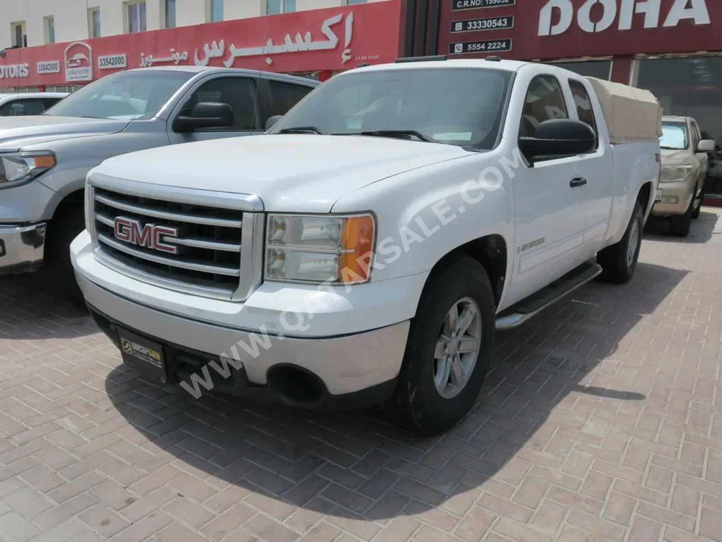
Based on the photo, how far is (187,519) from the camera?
2.40 meters

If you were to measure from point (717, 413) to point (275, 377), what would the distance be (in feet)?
8.59

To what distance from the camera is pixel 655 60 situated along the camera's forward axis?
42.1 feet

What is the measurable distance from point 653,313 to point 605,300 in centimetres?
46

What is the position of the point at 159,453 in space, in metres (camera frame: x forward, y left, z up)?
(2.86, 0.95, -0.86)

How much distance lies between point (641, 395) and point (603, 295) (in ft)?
7.61

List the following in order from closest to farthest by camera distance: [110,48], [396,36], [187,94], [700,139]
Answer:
[187,94]
[700,139]
[396,36]
[110,48]

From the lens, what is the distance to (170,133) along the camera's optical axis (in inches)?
197

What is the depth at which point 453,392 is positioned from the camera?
311 centimetres

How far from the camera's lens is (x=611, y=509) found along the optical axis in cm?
256

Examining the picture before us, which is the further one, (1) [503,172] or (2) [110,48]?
(2) [110,48]

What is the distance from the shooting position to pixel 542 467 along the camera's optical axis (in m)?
2.85

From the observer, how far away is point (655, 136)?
6.30 m

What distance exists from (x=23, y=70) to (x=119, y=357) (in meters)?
28.0

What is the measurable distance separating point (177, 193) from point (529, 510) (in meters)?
1.99

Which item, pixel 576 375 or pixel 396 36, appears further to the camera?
pixel 396 36

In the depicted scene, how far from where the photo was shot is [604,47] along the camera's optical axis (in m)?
13.0

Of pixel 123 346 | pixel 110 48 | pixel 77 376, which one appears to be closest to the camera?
pixel 123 346

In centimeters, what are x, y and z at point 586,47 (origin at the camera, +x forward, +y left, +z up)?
(1322, -490, 486)

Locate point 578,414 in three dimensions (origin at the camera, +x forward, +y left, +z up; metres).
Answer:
(3.39, -1.21, -0.80)

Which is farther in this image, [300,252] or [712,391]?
[712,391]

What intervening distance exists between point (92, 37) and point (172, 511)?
2557 cm

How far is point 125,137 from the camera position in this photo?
15.5 ft
